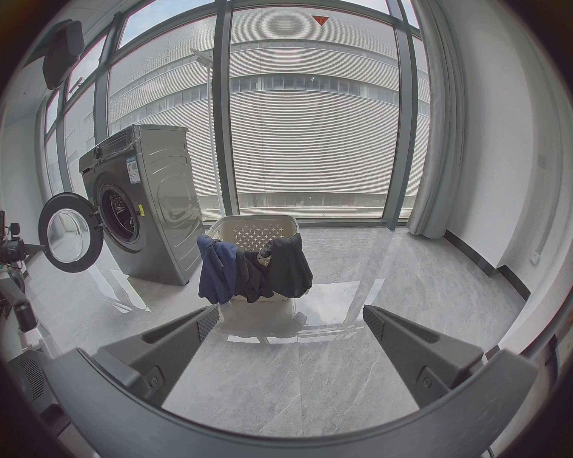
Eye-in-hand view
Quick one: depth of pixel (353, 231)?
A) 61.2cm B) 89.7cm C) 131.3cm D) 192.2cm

C)

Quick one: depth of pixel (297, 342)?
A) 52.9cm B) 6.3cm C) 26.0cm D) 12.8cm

A)

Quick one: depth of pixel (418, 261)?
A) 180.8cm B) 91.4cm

B)

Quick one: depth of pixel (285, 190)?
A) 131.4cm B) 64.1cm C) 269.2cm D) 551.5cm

A)

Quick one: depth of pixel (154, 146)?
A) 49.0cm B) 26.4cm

A)

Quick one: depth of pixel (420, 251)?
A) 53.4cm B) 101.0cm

B)

